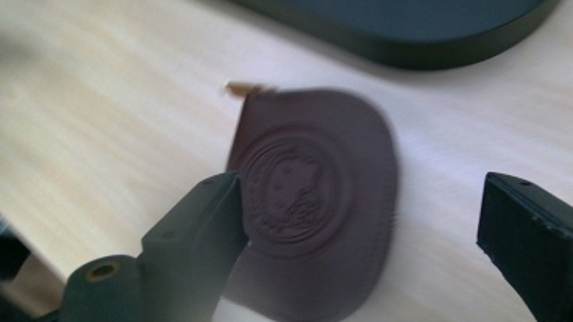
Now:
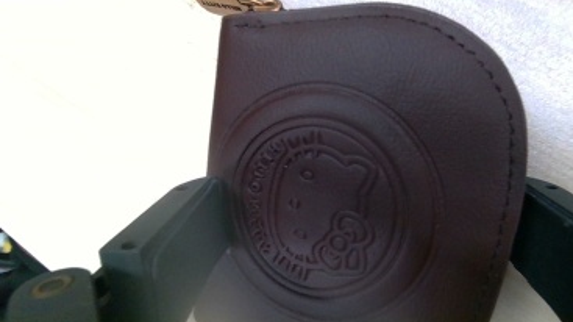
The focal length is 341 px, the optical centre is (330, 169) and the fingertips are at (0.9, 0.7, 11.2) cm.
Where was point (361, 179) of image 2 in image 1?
[315, 171]
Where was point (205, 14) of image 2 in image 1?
[231, 104]
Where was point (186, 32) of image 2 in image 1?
[217, 112]
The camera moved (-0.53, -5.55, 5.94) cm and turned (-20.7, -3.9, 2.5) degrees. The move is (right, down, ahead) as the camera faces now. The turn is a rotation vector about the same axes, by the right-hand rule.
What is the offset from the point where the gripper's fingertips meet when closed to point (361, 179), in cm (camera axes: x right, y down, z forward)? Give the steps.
Same point in image 1: (315, 171)
Lens distortion: small
Corrected for the turn = (315, 171) rotated by (20.7, 3.9, -2.5) degrees = (336, 43)
Parallax in y = 43 - 179 = -136 px
Pixels from centre = 43 - 169 = -126 px
Depth = (focal length * move down - pixels from centre * move ahead) / parallax = (341 * (-5.55) - (-126) * 5.94) / (-136) = (-1892.55 - (-748.44)) / (-136) = -1144.11 / (-136) = 8.4 cm
Right of the camera = (x - centre x) * depth / focal length = (361 - 330) * 8.4 / 341 = 0.8 cm
Down from the camera = (y - centre y) * depth / focal length = (179 - 169) * 8.4 / 341 = 0.2 cm
From the fingertips = (right, down, depth) - fingertips = (0.8, 0.2, 8.4) - (0.9, 0.7, 11.2) = (-0.1, -0.5, -2.8) cm
Between the fingers? maybe
